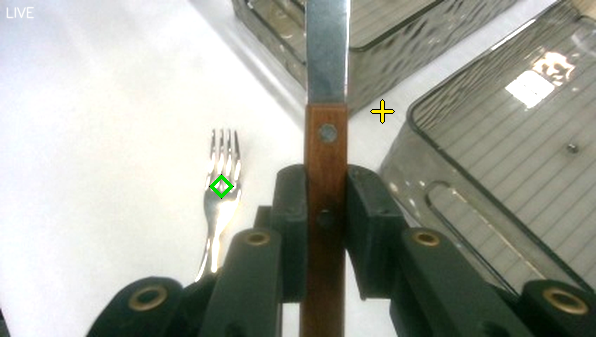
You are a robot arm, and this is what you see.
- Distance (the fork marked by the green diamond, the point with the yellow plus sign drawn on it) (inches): 5
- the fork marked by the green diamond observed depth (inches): 8
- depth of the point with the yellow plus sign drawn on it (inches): 9
